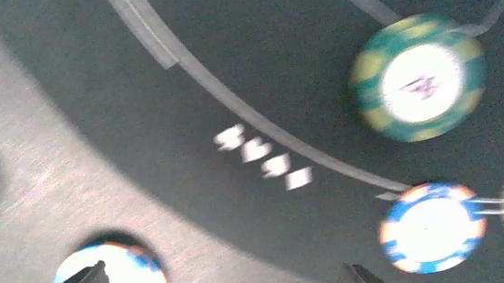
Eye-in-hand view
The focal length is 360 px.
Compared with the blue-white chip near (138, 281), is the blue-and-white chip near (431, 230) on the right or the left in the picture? right
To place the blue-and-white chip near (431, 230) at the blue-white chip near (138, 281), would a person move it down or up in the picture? down
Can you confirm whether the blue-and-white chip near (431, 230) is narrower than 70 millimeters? Yes
